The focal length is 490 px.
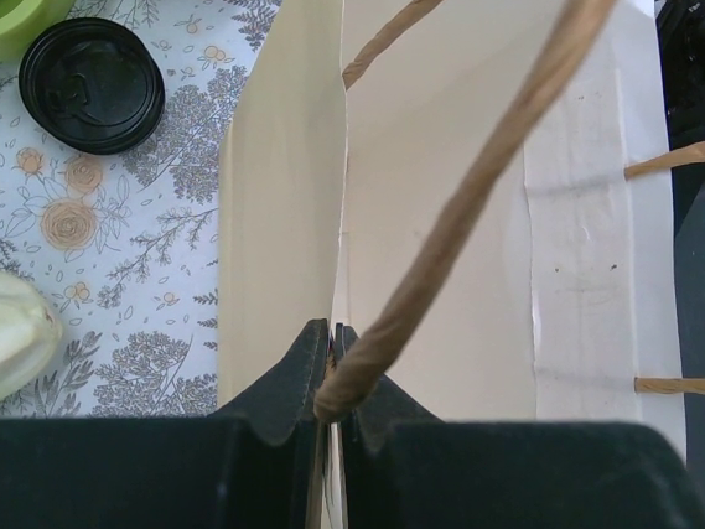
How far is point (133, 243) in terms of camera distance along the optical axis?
37.4 centimetres

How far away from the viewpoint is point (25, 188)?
35.9 cm

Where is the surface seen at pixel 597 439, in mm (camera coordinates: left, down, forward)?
(-16, 12, 33)

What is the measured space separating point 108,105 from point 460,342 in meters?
0.298

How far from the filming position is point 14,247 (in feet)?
1.162

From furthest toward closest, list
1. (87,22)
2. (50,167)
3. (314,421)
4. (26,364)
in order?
(50,167)
(87,22)
(26,364)
(314,421)

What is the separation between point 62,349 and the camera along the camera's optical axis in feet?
1.174

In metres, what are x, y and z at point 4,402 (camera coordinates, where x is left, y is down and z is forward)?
(0.258, 0.102, 0.346)

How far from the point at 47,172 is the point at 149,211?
0.080 meters

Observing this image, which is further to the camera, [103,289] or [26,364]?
[103,289]

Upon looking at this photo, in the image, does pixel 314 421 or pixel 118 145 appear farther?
pixel 118 145

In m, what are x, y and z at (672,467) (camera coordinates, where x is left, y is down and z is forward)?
(-0.021, 0.013, 0.031)

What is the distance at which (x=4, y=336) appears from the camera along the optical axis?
0.949 feet

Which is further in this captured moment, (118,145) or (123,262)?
(123,262)

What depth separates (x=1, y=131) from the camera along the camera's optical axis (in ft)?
1.172

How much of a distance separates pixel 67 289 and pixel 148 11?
0.231 meters

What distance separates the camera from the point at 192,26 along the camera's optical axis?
0.395 metres

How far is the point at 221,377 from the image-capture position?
0.374 m

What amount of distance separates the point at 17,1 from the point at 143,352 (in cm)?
28.2

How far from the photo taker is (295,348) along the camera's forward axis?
118mm

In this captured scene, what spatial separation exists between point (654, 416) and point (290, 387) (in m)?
0.246

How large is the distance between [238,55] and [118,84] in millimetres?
102

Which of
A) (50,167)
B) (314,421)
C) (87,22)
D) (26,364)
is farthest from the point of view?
(50,167)
